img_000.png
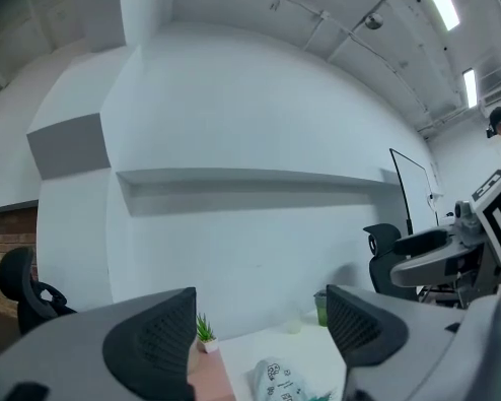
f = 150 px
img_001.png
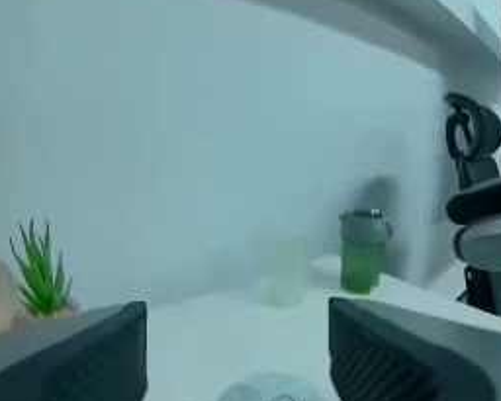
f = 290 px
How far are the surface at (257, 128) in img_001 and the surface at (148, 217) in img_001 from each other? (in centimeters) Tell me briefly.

About 28.5 centimeters apart.

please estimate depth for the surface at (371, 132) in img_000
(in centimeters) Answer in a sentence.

It's 113.1 centimeters away.

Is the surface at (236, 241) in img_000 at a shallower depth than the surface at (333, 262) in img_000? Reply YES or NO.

YES

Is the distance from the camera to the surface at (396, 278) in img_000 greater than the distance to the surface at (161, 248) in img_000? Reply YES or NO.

NO

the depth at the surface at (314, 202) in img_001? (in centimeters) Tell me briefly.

73.8 centimeters from the camera.

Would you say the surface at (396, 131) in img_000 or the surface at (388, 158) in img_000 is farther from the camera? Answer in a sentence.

The more distant is the surface at (396, 131) in img_000.

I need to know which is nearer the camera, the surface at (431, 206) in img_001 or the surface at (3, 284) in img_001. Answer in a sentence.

It looks like the surface at (3, 284) in img_001 is nearer.

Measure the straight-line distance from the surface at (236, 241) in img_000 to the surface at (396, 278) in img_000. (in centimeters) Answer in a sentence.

It's about 63.8 centimeters.

